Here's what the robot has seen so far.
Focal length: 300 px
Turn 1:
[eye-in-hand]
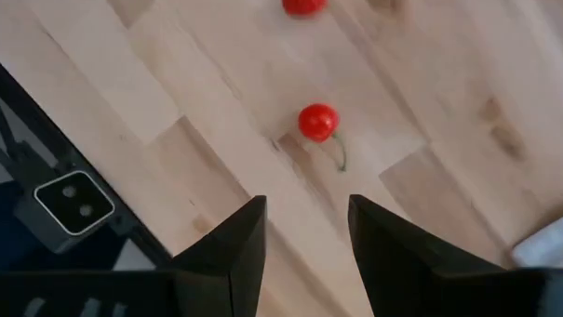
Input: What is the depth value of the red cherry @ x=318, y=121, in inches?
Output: around 7.5 inches
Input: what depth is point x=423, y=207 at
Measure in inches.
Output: around 8.6 inches
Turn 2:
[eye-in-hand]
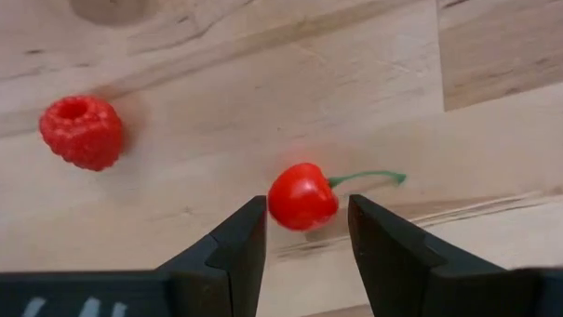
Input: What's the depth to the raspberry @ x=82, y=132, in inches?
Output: around 3.7 inches
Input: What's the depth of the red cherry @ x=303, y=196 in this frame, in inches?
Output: around 4.3 inches
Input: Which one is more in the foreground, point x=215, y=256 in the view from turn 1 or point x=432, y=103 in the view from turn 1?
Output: point x=215, y=256 in the view from turn 1
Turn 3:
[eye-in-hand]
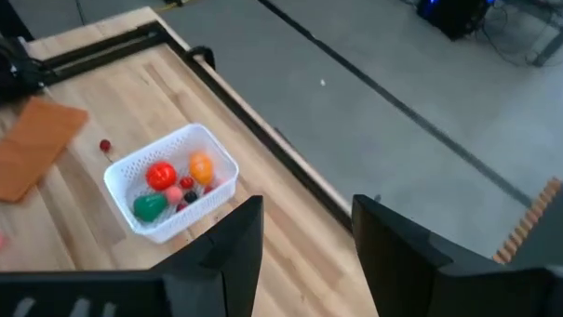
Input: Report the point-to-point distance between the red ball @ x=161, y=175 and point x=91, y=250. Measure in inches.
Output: around 6.7 inches
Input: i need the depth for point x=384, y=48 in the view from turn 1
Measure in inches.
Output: around 7.5 inches
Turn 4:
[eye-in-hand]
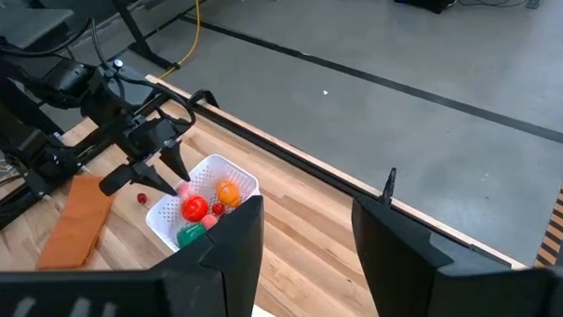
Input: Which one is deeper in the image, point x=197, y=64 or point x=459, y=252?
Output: point x=197, y=64
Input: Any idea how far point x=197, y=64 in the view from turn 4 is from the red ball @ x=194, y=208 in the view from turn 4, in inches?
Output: around 89.9 inches
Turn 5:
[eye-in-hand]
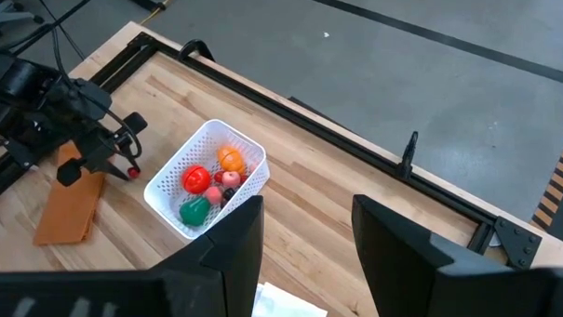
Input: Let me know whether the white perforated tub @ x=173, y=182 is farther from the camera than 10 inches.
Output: yes
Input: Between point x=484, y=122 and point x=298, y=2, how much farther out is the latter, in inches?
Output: around 25.1 inches
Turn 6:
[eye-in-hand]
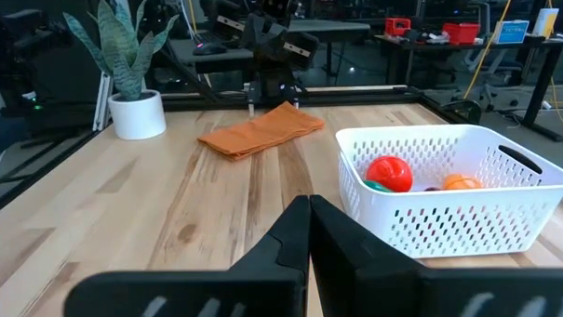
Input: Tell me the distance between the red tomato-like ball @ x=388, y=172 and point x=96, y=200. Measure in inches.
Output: around 14.8 inches
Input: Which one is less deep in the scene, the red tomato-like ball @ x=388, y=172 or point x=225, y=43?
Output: the red tomato-like ball @ x=388, y=172
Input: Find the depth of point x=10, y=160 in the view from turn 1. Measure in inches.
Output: around 8.5 inches
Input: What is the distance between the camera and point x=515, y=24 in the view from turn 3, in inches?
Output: around 109.0 inches
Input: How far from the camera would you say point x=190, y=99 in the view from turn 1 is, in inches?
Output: around 8.6 inches
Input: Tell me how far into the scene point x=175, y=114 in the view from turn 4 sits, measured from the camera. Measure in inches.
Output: around 34.8 inches
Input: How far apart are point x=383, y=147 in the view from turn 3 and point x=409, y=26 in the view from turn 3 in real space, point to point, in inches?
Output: around 55.6 inches
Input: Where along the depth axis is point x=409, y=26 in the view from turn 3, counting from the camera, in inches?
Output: around 102.4 inches
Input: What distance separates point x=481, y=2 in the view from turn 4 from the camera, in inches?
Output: around 100.5 inches
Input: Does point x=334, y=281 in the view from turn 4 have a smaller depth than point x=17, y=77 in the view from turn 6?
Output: yes
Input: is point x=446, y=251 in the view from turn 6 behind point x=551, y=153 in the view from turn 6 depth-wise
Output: no
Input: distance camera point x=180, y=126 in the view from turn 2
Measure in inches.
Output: around 4.5 inches
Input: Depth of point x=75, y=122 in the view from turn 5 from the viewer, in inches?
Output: around 20.6 inches
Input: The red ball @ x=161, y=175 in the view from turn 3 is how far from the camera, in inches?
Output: around 21.9 inches
